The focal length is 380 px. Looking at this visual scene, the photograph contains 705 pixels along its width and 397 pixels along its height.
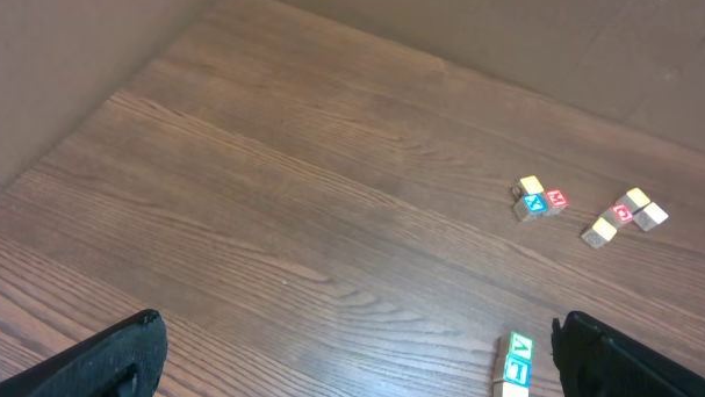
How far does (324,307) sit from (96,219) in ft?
1.079

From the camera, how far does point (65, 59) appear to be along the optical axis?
0.535 metres

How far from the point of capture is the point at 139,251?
1.621 ft

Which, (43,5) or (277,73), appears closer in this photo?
(43,5)

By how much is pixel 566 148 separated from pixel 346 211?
44.0cm

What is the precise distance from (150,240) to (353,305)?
283 mm

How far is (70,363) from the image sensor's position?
66 mm

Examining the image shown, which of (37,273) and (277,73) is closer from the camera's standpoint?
(37,273)

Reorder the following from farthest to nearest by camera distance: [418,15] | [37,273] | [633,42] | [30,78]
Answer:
[418,15], [633,42], [30,78], [37,273]

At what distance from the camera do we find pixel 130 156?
56.8 cm

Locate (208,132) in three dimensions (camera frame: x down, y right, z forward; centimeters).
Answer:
(-10.6, -23.1, 60.8)

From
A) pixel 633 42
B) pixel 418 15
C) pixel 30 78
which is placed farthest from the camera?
pixel 418 15

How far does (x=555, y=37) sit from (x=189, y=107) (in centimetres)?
65.8

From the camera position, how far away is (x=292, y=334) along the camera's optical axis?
0.463 metres

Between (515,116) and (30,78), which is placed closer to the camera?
(30,78)

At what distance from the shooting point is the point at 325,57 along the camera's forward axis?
741mm

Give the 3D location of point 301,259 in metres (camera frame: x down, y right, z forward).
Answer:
(0.083, -0.069, 0.515)

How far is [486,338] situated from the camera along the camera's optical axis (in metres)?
0.488

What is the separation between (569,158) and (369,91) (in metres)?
0.385

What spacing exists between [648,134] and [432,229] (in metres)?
0.536

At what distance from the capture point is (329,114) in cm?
66.2

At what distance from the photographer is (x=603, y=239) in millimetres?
561

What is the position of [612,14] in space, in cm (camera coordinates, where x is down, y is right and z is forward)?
(-30.6, 43.2, 61.5)
